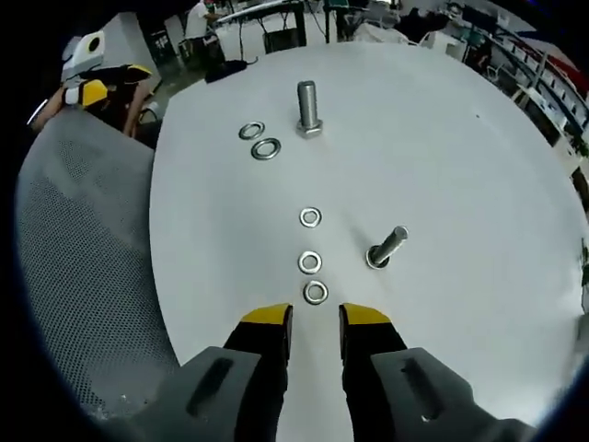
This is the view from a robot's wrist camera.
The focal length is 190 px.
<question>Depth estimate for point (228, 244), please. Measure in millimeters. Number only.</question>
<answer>168</answer>
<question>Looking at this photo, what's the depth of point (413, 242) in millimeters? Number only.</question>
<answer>155</answer>
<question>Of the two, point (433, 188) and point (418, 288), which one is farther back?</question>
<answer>point (433, 188)</answer>
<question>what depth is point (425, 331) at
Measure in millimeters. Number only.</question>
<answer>121</answer>
